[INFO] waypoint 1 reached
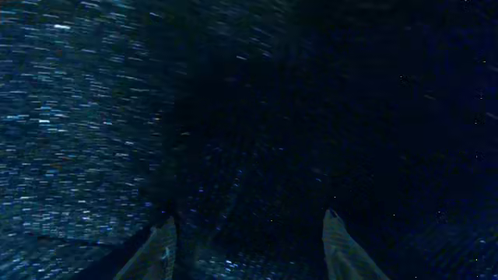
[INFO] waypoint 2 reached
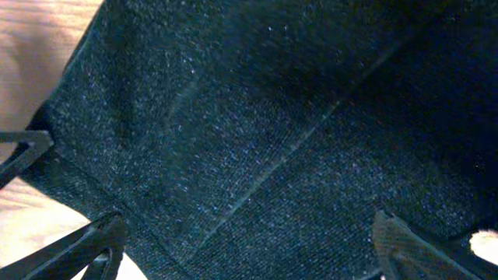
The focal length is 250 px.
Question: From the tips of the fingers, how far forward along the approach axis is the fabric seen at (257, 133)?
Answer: Around 0.136 metres

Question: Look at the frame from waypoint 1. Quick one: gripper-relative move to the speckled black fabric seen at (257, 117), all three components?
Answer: Right 0.004 metres; up 0.043 metres; forward 0.006 metres

